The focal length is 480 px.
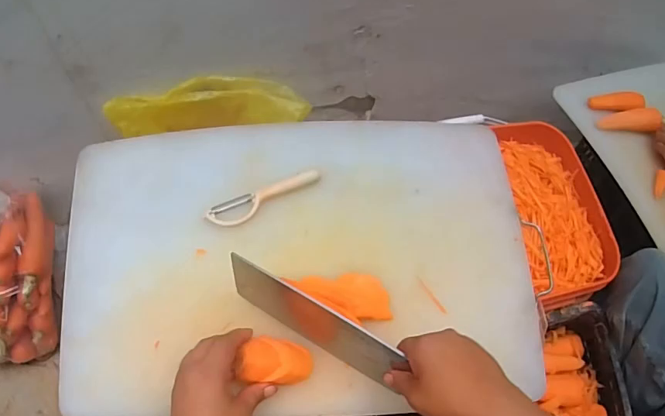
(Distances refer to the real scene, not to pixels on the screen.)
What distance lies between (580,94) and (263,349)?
745 mm

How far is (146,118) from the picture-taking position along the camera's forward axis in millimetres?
778

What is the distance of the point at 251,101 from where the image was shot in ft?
2.61

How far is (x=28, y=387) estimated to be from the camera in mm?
794

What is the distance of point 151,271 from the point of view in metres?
0.50

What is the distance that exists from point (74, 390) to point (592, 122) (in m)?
0.92

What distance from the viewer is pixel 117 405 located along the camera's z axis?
0.43m

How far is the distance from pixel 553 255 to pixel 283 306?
46.6cm

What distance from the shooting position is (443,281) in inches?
20.78

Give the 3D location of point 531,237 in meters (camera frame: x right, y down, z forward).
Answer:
(0.315, 0.028, 0.708)

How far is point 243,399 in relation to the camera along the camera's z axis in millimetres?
406

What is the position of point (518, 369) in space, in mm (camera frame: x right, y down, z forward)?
(214, 163, 481)

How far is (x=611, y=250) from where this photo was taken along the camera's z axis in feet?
2.30

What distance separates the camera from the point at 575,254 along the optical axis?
2.367 ft

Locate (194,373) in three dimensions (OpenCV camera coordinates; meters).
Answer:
(-0.121, 0.145, 0.388)

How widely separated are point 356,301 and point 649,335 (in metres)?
0.51

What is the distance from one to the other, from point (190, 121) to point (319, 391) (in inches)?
20.87
